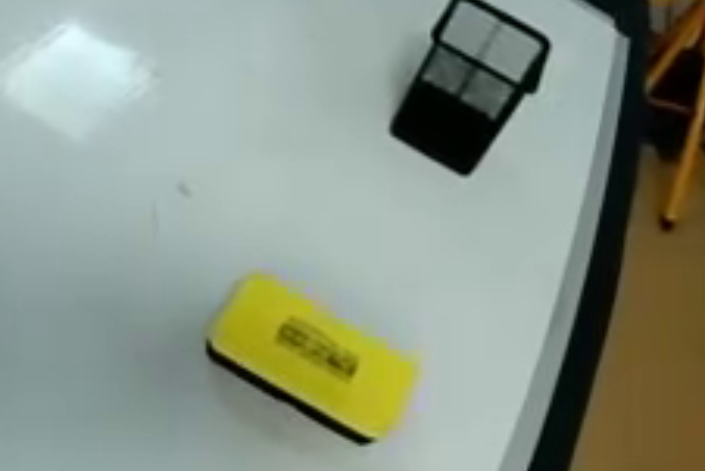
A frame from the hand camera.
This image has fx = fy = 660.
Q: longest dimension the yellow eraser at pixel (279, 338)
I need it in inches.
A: ~4.3 inches
